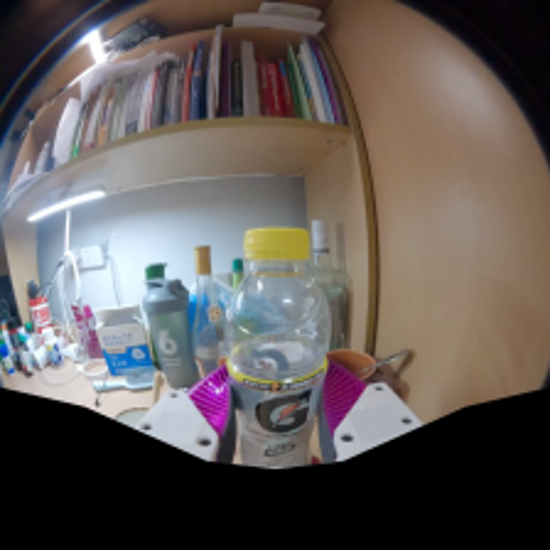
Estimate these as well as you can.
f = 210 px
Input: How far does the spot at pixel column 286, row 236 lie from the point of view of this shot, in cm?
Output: 8.9 centimeters
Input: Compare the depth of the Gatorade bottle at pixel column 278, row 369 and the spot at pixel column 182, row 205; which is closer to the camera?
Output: the Gatorade bottle at pixel column 278, row 369
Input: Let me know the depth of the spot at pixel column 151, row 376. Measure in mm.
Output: 366 millimeters
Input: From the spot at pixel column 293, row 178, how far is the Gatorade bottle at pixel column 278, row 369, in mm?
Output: 706 millimeters
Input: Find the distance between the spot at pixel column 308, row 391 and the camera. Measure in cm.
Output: 8.9 centimeters
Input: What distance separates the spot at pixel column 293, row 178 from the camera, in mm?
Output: 685 millimeters
